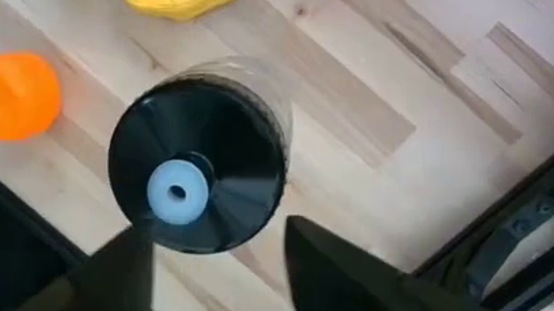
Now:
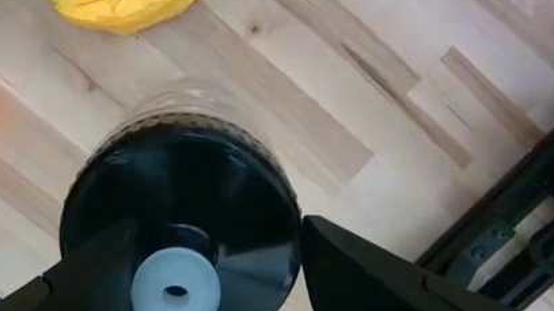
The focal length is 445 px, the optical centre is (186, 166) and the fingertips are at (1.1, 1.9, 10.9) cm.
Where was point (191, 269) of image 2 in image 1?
[189, 176]
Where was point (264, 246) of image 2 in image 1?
[252, 176]
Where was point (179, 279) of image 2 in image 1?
[180, 181]
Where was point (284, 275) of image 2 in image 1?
[267, 199]
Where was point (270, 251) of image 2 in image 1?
[258, 177]
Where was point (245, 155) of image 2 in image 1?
[239, 103]
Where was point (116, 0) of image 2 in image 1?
out of view
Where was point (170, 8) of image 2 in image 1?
out of view
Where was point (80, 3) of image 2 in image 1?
out of view
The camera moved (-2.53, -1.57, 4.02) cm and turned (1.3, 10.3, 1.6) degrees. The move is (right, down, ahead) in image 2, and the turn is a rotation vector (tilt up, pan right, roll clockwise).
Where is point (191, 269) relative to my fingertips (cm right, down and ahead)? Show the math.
In image 1: (189, 176)
Lens distortion: small
With the camera's turn undone = (189, 176) rotated by (-1.3, -10.3, -1.6) degrees = (109, 187)
Parallax in x = 109 − 191 = -82 px
Pixels from centre = 109 − 186 = -77 px
Depth = (focal length × move right − pixels from centre × move ahead) ÷ parallax = (445 × (-2.53) − (-77) × 4.02) ÷ (-82) = (-1125.85 − (-309.54)) ÷ (-82) = -816.31 ÷ (-82) = 10.0 cm
Right of the camera = (x − centre x) × depth ÷ focal length = (191 − 186) × 10.0 ÷ 445 = 0.1 cm
Down from the camera = (y − centre y) × depth ÷ focal length = (269 − 166) × 10.0 ÷ 445 = 2.3 cm
Offset = (right, down, depth) − fingertips = (0.1, 2.3, 10.0) − (1.1, 1.9, 10.9) = (-1.0, 0.4, -0.9) cm
Would the fingertips close on that exact spot? yes
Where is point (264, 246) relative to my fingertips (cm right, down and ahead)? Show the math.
In image 1: (252, 176)
Lens distortion: small
With the camera's turn undone = (252, 176) rotated by (-1.3, -10.3, -1.6) degrees = (172, 185)
Parallax in x = 172 − 264 = -92 px
Pixels from centre = 172 − 186 = -14 px
Depth = (focal length × move right − pixels from centre × move ahead) ÷ parallax = (445 × (-2.53) − (-14) × 4.02) ÷ (-92) = (-1125.85 − (-56.28)) ÷ (-92) = -1069.57 ÷ (-92) = 11.6 cm
Right of the camera = (x − centre x) × depth ÷ focal length = (264 − 186) × 11.6 ÷ 445 = 2.0 cm
Down from the camera = (y − centre y) × depth ÷ focal length = (246 − 166) × 11.6 ÷ 445 = 2.1 cm
Offset = (right, down, depth) − fingertips = (2.0, 2.1, 11.6) − (1.1, 1.9, 10.9) = (0.9, 0.2, 0.7) cm
Would the fingertips close on that exact spot? maybe
